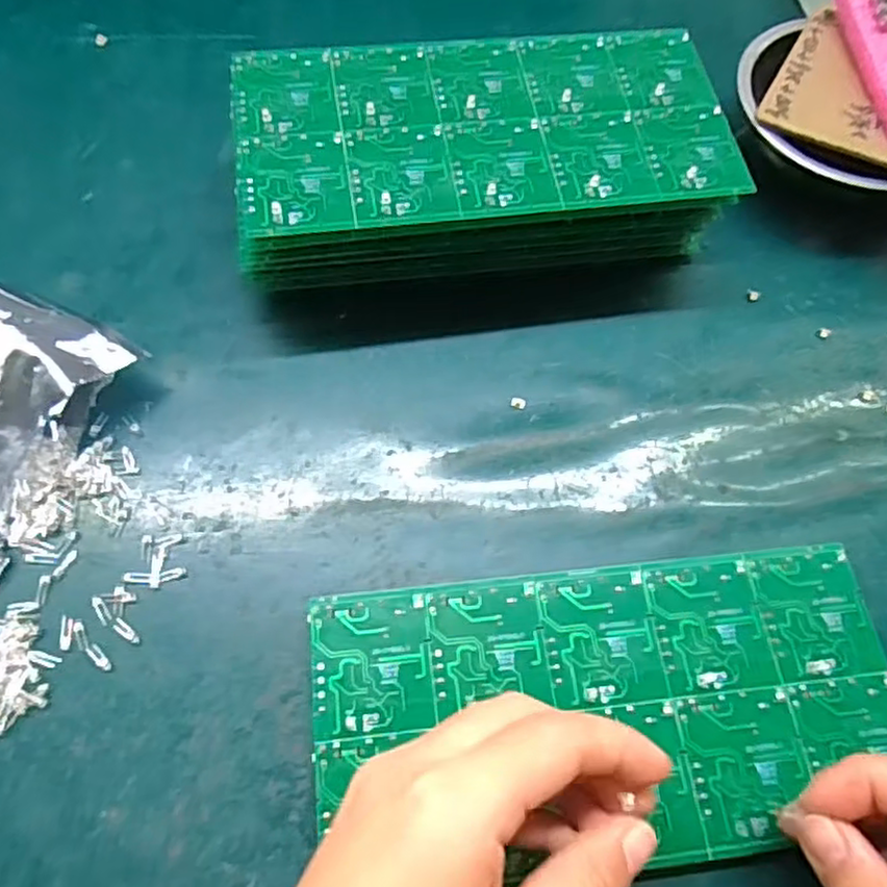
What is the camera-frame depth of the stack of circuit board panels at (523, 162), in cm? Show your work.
Opposite edges: (236, 172), (732, 132)
True span parallel to the image plane ≈ 24.7 cm
Span in pixels = √((732 - 236)² + (172 - 132)²) = 498 px
Focal length ≈ 700 px
Distance = focal length · true span / span in pixels = 700 · 24.7 / 498 = 34.7 cm
